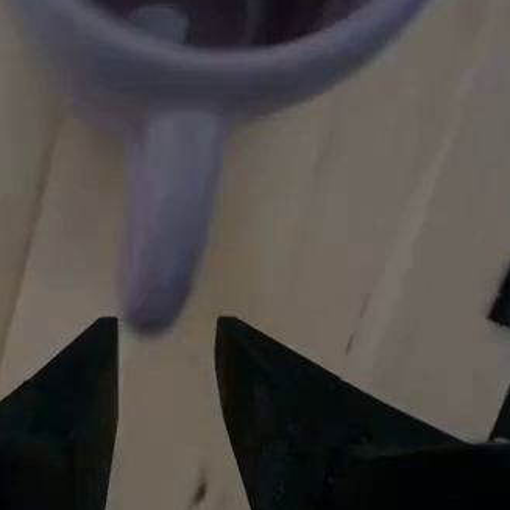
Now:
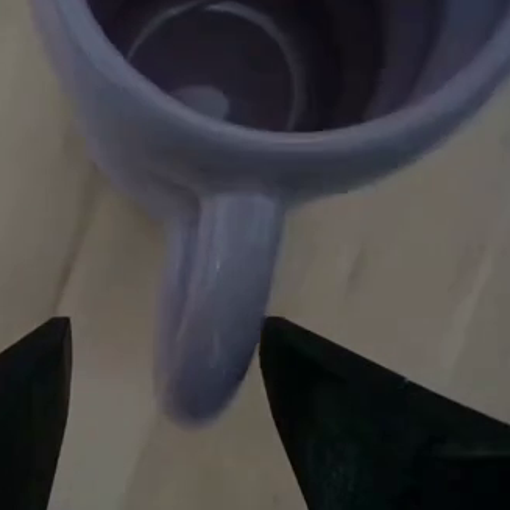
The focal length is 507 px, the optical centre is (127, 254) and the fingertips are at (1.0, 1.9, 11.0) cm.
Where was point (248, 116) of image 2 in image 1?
[205, 29]
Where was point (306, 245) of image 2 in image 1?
[273, 141]
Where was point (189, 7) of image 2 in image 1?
out of view
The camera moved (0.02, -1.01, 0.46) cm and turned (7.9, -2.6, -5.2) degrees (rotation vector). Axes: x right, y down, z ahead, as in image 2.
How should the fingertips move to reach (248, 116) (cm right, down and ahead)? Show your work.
Same point in image 1: (205, 29)
Lens distortion: small
Without the rotation = (205, 29) rotated by (-7.9, 2.6, 5.2) degrees = (241, 115)
Shift in x = 241 - 248 = -7 px, too small to triangulate
Estimated depth ~ 16.7 cm
Right of the camera = (x - centre x) * depth / focal length = (248 - 127) * 16.7 / 507 = 4.0 cm
Down from the camera = (y - centre y) * depth / focal length = (116 - 254) * 16.7 / 507 = -4.5 cm
From the fingertips = (right, down, depth) - fingertips = (4.0, -4.5, 16.7) - (1.0, 1.9, 11.0) = (3.0, -6.4, 5.7) cm
Is that point where the fingertips would close? no
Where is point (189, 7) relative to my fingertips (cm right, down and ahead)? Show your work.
Same point in image 1: out of view, so can't triangulate
Estimated depth ~ 16.3 cm
Right of the camera = (x - centre x) * depth / focal length = (189 - 127) * 16.3 / 507 = 2.0 cm
Down from the camera = (y - centre y) * depth / focal length = (7 - 254) * 16.3 / 507 = -7.9 cm
From the fingertips = (right, down, depth) - fingertips = (2.0, -7.9, 16.3) - (1.0, 1.9, 11.0) = (1.0, -9.8, 5.3) cm
Is that point where the fingertips would close? no
